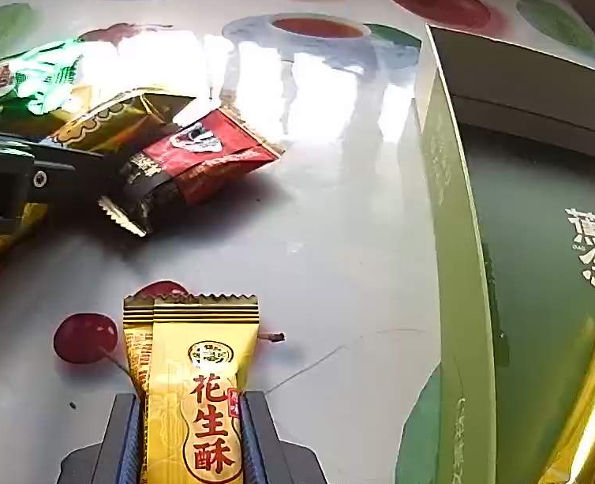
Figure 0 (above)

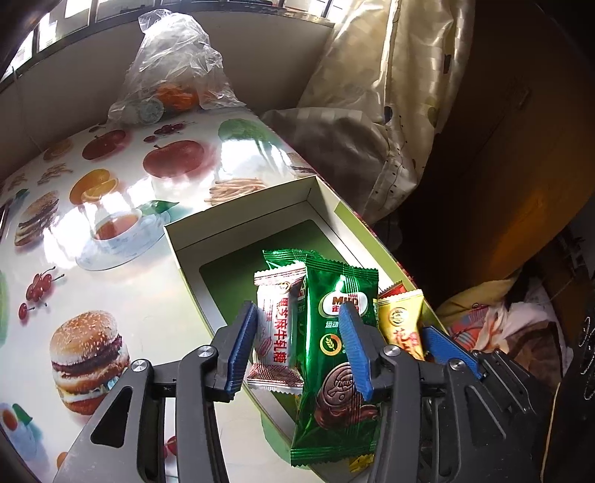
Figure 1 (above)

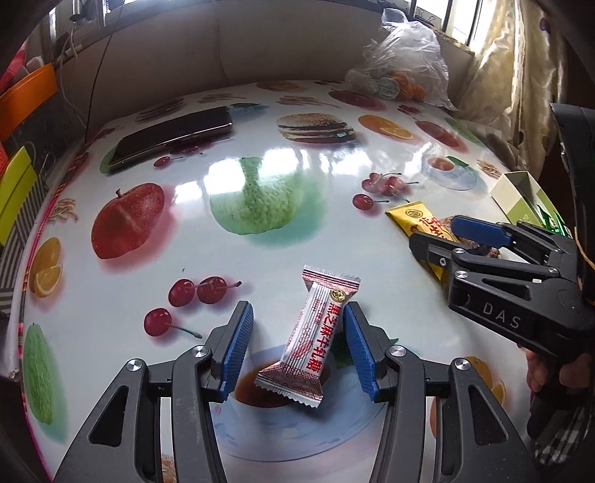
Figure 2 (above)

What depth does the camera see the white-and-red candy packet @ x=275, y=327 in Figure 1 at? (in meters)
0.117

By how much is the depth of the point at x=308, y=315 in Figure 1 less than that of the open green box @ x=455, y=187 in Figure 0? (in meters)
0.026

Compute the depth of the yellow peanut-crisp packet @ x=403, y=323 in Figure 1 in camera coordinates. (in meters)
0.138

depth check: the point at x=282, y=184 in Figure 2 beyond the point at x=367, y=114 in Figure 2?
No

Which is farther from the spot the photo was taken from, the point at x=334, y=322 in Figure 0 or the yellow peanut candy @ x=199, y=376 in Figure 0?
point at x=334, y=322 in Figure 0

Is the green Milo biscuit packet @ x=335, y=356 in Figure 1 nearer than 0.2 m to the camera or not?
Yes

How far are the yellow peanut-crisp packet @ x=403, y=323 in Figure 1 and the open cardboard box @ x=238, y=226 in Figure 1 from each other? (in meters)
0.156

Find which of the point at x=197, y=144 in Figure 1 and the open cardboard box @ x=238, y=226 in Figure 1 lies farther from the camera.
point at x=197, y=144 in Figure 1

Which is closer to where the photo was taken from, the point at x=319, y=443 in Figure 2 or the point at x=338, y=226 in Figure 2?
point at x=319, y=443 in Figure 2

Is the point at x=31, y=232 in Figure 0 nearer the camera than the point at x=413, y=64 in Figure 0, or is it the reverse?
point at x=31, y=232 in Figure 0

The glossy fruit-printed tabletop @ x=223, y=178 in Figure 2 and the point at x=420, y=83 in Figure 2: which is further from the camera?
point at x=420, y=83 in Figure 2

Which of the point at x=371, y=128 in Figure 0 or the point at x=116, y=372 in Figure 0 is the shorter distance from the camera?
point at x=116, y=372 in Figure 0

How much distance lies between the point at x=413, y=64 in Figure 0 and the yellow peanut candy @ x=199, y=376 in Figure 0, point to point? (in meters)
0.208

